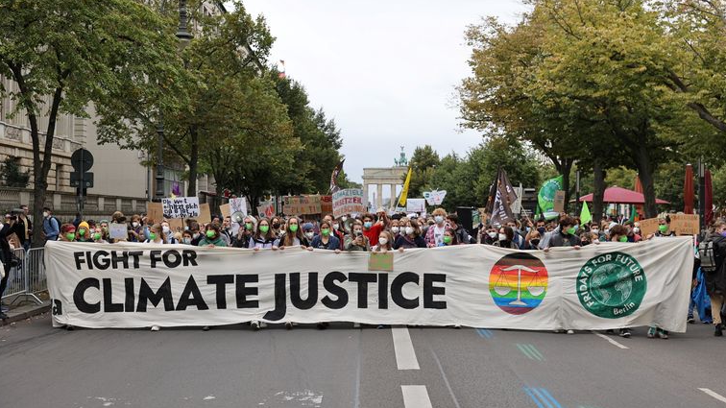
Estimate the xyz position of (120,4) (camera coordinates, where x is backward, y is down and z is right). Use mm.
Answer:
(-16373, -3889, -4721)

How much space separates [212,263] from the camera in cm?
1231

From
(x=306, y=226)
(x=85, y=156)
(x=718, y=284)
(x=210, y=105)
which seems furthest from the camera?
(x=210, y=105)

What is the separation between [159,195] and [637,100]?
15173 millimetres

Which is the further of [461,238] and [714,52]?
[714,52]

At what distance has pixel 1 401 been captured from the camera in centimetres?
729

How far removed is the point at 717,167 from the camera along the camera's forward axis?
30.1 meters

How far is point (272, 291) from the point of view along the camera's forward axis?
12173 mm

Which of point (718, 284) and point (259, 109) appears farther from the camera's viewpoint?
point (259, 109)

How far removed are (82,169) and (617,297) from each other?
1159 centimetres

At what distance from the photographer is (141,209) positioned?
1821 inches

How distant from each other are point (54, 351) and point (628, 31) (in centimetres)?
1862

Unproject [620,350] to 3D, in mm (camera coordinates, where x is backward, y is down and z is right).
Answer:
(-10220, 1785, 3133)

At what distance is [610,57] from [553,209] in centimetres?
880

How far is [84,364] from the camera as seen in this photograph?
917cm

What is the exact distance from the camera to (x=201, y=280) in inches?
481

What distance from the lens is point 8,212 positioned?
25891mm

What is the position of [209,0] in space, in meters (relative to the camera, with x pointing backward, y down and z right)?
(-31.95, -7.73, -5.82)

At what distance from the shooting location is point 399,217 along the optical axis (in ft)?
77.0

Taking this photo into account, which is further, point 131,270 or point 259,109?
point 259,109

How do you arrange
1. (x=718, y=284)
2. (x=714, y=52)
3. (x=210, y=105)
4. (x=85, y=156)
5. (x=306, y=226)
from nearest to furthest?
(x=718, y=284), (x=306, y=226), (x=85, y=156), (x=714, y=52), (x=210, y=105)

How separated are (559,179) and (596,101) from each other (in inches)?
259

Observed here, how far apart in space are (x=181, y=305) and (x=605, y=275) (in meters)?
6.08
